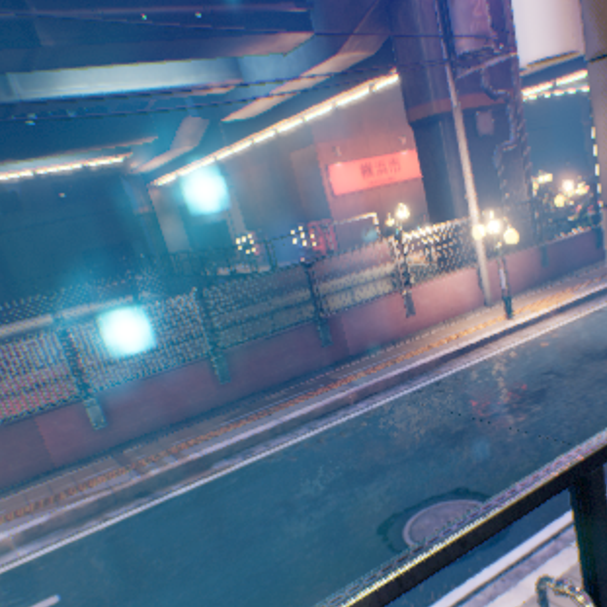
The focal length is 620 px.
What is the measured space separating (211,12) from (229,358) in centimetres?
995

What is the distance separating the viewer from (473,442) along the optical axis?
833 centimetres

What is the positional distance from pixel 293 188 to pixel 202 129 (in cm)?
742

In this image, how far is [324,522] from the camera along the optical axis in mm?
7294

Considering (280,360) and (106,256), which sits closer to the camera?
(280,360)

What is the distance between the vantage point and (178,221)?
4482 centimetres

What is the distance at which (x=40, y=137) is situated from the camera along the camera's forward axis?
3219 centimetres

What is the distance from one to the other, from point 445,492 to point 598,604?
200 inches

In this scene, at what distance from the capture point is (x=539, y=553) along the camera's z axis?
17.8 feet

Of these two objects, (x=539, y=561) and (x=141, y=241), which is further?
(x=141, y=241)

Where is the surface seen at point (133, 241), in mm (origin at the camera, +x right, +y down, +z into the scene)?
(-13089, -4559, 55157)

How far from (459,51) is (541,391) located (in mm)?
7823

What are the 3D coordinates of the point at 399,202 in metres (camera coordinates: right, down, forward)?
(5.68, -5.63, 36.46)

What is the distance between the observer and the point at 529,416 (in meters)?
8.64

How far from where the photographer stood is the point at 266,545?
7147mm

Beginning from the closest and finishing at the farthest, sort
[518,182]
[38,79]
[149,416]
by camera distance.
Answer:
[149,416], [518,182], [38,79]

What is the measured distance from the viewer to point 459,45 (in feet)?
44.5

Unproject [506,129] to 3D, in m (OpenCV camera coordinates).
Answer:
(5.70, -4.75, 17.40)

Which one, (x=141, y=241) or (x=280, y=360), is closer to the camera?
(x=280, y=360)

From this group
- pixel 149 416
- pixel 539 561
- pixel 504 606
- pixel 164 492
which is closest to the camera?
pixel 504 606

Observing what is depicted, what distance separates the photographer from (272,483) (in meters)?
8.86

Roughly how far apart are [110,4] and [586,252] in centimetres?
1351

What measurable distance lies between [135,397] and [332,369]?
3.84 m
